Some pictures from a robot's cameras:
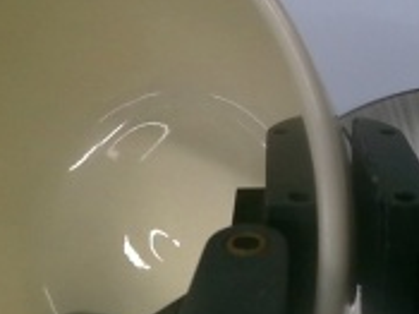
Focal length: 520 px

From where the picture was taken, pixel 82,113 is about 17.9 cm away.
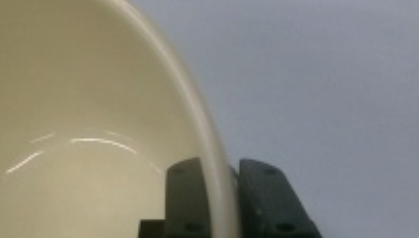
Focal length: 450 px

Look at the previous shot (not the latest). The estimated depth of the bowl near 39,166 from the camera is 18.9 cm.
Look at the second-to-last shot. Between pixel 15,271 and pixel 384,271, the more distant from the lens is pixel 15,271.
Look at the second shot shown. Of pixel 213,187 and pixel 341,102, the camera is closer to pixel 213,187.
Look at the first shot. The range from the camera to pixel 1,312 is 18.7 cm.
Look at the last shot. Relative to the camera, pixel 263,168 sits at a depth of 9.9 cm.
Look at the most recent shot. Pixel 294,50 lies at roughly 14.6 cm from the camera.
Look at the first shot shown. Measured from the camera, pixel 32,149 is 18.8 cm away.
